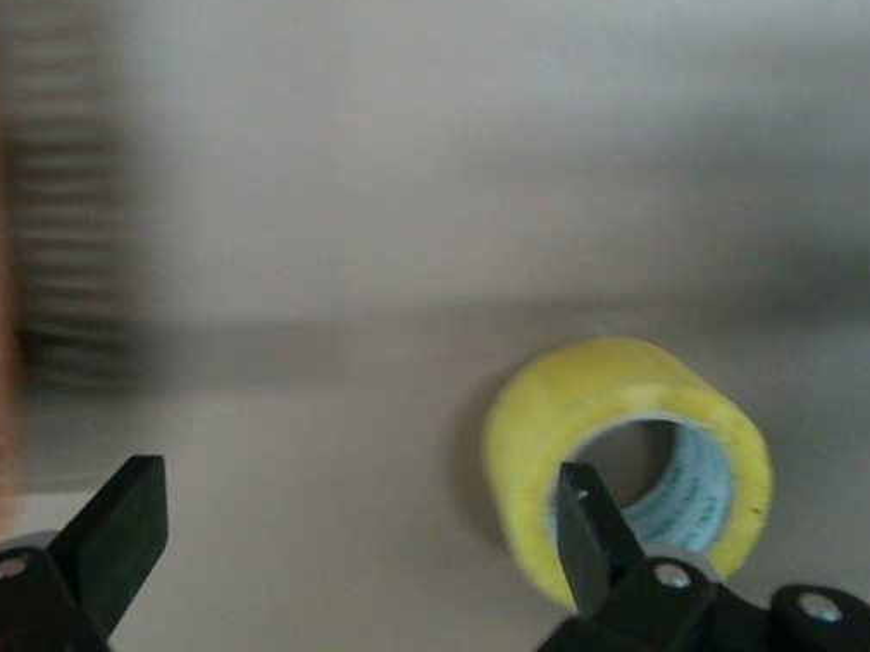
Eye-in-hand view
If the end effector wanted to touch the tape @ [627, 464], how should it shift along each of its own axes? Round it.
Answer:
Go 12 centimetres right, 5 centimetres down and 15 centimetres forward.
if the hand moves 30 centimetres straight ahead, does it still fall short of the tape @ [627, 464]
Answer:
no
